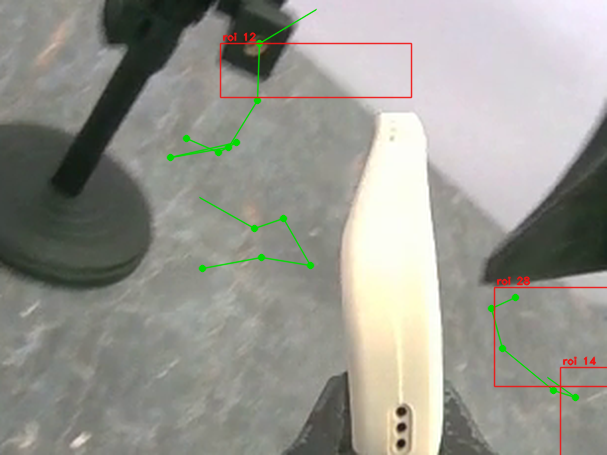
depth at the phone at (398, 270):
0.102m
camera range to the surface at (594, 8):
0.713m
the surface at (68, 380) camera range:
0.395m
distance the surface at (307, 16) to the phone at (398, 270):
0.742m
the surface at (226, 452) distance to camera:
0.417m
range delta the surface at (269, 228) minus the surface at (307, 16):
-0.243m
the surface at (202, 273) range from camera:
0.500m
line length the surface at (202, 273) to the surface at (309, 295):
0.082m
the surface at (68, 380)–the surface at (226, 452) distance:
0.089m
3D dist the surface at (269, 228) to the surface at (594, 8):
0.387m
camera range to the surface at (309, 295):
0.543m
